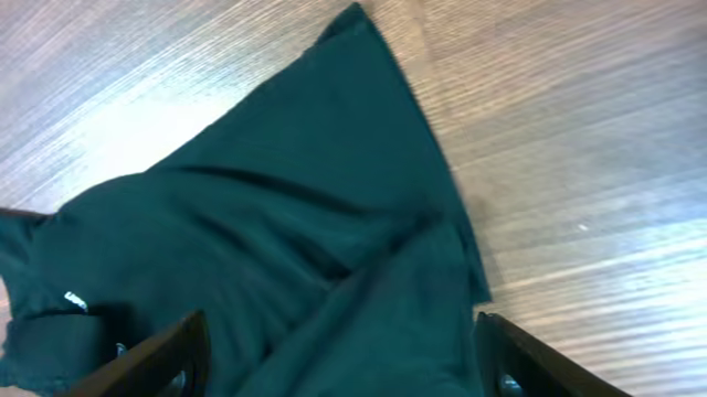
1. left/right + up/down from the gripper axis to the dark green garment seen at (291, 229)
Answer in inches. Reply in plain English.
To line the gripper up with the dark green garment seen at (291, 229) in its own frame, it should move 2.0 in left and 3.0 in down.
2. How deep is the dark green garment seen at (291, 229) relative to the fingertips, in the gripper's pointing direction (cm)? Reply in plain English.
In the pointing direction, the distance still to close between the jaws and the dark green garment seen at (291, 229) is 18.6 cm.
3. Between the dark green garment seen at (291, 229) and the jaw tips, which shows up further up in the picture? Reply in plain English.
The dark green garment seen at (291, 229) is further up in the picture.
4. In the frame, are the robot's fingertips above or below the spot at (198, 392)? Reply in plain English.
In the frame, the robot's fingertips are above the spot at (198, 392).
